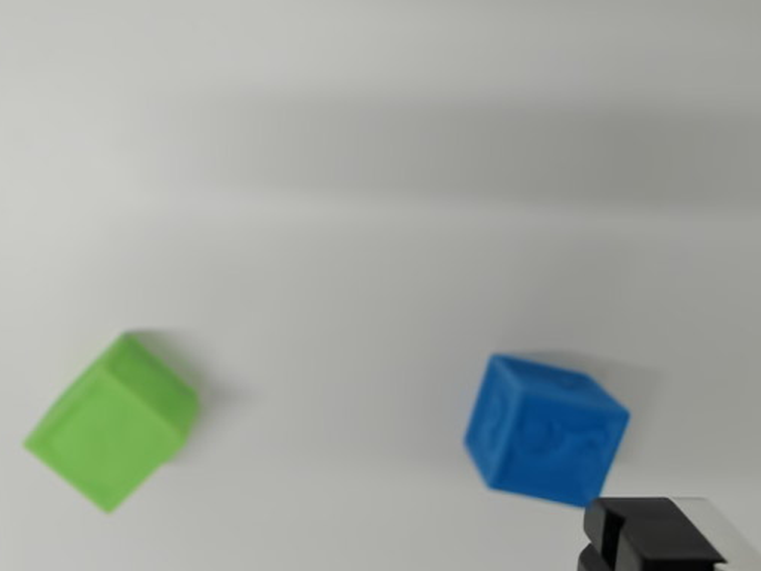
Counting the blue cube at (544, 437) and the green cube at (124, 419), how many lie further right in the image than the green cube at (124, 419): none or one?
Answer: one
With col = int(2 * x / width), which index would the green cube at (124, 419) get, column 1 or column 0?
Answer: column 0
